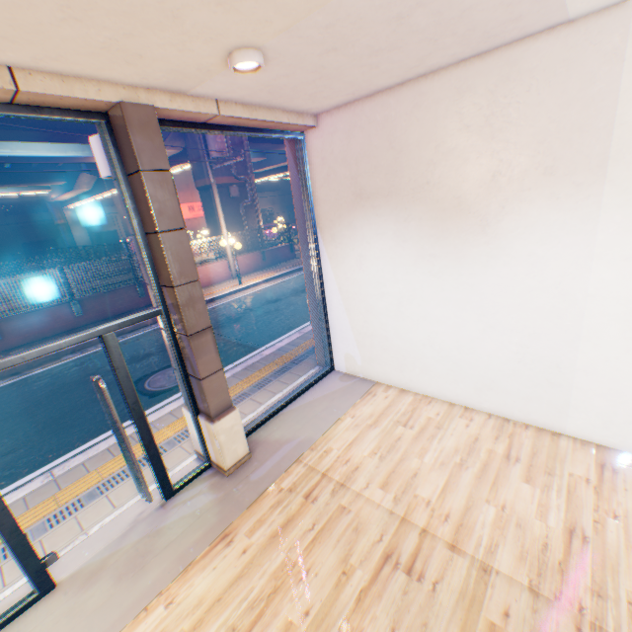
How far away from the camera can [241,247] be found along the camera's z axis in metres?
14.0

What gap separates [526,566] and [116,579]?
384 centimetres

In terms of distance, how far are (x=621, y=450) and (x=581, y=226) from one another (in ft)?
8.82

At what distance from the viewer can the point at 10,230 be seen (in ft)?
134

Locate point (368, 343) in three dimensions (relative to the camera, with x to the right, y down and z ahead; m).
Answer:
(0.93, 0.48, 5.58)

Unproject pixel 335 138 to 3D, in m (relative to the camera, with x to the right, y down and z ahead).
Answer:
(0.28, -2.62, 4.66)

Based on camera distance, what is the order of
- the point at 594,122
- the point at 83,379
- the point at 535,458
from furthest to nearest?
the point at 83,379 > the point at 535,458 > the point at 594,122

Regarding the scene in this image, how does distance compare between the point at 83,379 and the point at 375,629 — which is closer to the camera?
the point at 375,629

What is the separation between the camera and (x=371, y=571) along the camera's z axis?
2.88m

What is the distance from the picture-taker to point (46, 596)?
3.04 meters

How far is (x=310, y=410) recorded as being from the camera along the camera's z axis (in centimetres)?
523

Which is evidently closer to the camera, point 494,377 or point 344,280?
point 494,377

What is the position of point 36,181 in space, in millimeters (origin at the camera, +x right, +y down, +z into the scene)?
(-23588, -11357, 26625)

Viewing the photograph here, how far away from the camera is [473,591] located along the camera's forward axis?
2637 millimetres

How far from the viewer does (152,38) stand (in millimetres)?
2174

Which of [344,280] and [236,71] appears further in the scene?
[344,280]

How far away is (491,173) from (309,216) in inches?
109

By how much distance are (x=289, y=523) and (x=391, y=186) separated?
4.36 metres

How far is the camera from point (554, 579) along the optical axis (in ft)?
8.66

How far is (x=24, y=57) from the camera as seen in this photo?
2.19 metres

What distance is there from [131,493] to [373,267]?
15.0 ft

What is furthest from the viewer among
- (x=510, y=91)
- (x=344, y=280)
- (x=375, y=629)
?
(x=344, y=280)

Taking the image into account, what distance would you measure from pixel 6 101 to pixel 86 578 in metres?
4.35
